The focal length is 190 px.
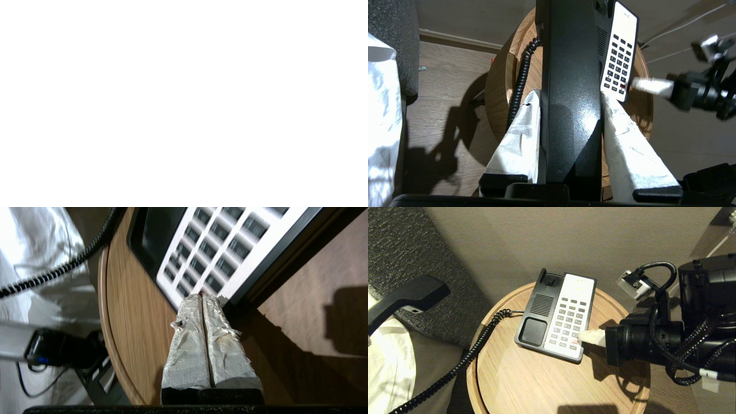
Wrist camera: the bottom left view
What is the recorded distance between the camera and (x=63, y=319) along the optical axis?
1.835ft

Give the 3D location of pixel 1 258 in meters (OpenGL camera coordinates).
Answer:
(-0.423, 0.125, -0.422)

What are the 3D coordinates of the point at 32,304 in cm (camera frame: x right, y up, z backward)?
(-45.7, 2.3, -54.7)

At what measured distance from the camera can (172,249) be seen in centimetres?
16.5

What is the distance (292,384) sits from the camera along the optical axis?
0.472 feet

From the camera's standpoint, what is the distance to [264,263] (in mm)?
111

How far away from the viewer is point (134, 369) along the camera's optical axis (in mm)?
276

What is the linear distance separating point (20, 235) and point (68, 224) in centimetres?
9.7

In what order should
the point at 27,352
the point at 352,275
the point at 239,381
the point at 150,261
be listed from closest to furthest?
the point at 239,381 → the point at 352,275 → the point at 150,261 → the point at 27,352

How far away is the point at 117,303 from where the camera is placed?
0.995ft

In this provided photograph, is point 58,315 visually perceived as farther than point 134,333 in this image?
Yes

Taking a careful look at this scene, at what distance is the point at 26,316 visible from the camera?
23.94 inches

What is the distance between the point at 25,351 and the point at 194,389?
0.483 metres

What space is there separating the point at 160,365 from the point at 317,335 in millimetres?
178

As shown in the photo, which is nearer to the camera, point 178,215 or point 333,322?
point 333,322

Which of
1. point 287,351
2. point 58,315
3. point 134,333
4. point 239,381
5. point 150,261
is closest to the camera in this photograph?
point 239,381

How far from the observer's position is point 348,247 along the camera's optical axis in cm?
11.7

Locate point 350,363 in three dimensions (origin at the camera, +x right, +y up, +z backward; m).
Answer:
(0.109, -0.034, -0.121)

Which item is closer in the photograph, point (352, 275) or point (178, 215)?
point (352, 275)

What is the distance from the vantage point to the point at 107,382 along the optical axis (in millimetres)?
511

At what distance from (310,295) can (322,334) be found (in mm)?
28

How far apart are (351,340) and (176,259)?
0.461 ft

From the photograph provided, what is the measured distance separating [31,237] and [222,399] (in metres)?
0.510
